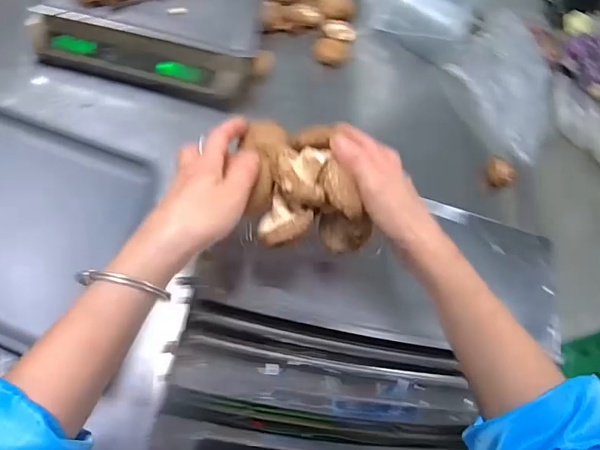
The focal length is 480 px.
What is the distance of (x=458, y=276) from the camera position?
353mm

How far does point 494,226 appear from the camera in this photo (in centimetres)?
60.6

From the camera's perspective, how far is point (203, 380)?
405 mm

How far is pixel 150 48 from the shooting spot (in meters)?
0.630

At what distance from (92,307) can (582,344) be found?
0.814 meters

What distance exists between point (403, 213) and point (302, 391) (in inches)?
7.64

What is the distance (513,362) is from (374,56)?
32.64 inches

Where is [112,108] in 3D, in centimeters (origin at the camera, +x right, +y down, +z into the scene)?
(-28.4, -17.6, 66.8)

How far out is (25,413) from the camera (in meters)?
0.216

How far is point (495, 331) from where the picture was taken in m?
0.343

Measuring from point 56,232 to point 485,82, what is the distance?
3.015 feet

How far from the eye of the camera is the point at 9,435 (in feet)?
0.682

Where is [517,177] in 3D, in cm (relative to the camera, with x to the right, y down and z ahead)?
(48.4, -8.7, 96.3)

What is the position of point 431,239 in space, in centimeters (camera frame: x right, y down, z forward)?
(10.2, 1.3, 35.9)

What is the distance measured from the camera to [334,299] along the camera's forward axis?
47.9 centimetres

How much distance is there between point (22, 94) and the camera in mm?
633
